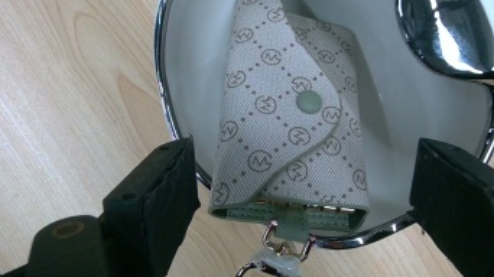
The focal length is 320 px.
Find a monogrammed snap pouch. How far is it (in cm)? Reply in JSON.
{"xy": [291, 170], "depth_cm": 11.9}
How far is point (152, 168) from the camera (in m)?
0.078
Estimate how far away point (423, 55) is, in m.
0.086
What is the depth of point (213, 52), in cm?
14.6
